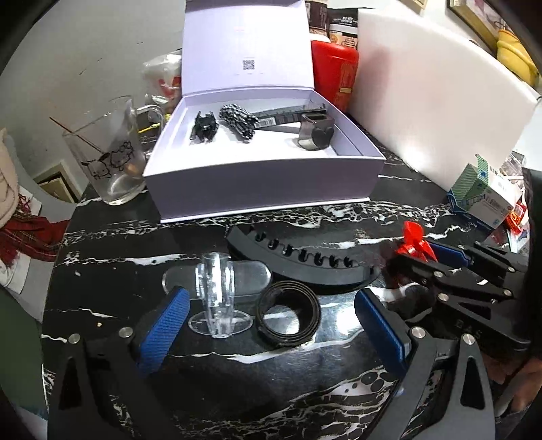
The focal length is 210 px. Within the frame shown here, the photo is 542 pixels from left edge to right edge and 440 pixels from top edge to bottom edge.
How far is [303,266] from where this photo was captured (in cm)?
15.0

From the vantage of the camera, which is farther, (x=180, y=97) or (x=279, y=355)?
(x=180, y=97)

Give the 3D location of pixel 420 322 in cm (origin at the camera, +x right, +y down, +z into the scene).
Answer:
(13.3, 8.3, 13.5)

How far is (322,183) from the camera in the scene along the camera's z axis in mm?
188

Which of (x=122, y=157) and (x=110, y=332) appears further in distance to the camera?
(x=122, y=157)

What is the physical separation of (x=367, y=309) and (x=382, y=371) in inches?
3.16

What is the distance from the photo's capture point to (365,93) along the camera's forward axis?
299 millimetres

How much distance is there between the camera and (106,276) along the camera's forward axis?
149 mm

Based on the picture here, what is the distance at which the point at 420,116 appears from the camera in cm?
21.9

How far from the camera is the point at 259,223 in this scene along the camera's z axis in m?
0.193

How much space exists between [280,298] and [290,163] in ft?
0.343

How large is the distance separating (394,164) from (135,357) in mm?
362

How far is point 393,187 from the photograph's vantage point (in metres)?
0.240

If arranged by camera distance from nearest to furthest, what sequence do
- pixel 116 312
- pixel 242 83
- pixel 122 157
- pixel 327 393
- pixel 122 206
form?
pixel 327 393, pixel 116 312, pixel 122 157, pixel 122 206, pixel 242 83

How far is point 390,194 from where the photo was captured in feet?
0.755

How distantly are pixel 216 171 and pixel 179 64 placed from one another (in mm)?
273

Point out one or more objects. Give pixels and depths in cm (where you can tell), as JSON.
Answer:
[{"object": "black comb-like clip", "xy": [305, 264], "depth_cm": 15.1}, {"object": "black ring", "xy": [288, 315]}, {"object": "clear plastic stand", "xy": [217, 294]}]

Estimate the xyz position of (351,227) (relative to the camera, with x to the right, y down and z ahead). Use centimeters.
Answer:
(8.0, -0.1, 19.5)
